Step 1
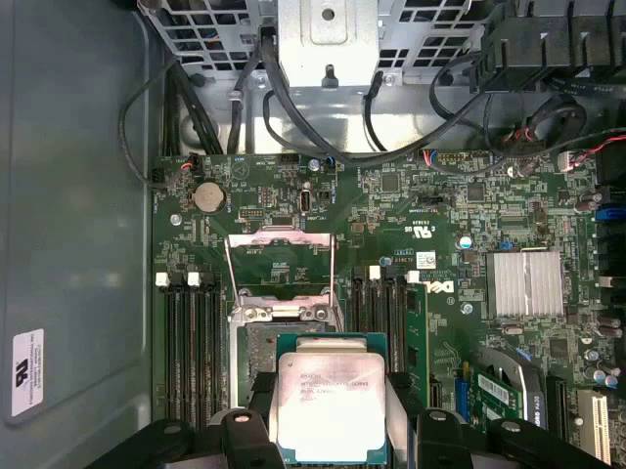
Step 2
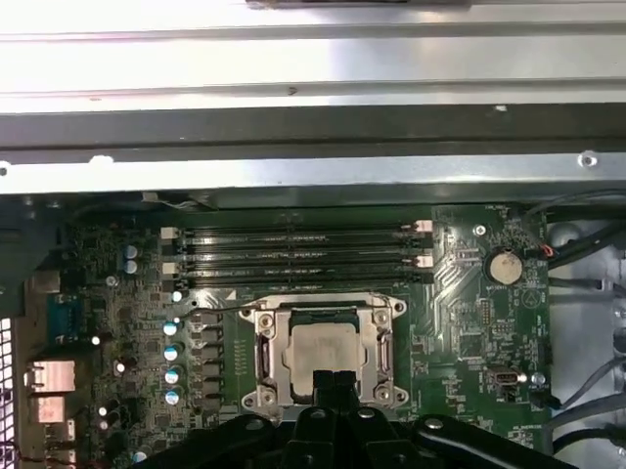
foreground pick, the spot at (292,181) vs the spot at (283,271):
spot at (292,181)
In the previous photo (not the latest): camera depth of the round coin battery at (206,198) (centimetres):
25.8
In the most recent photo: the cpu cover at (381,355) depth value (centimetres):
23.4
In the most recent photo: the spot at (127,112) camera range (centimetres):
8.8
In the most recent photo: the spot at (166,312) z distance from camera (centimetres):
23.7
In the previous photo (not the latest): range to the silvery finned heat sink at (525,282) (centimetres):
24.8
